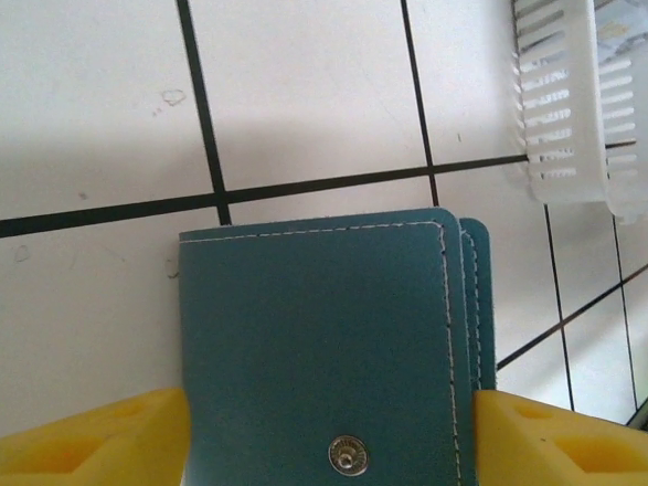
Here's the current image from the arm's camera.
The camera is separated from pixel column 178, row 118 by 0.12 m.
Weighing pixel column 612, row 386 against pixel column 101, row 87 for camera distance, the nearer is pixel column 101, row 87.
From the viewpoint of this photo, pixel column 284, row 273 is 0.10 m away.
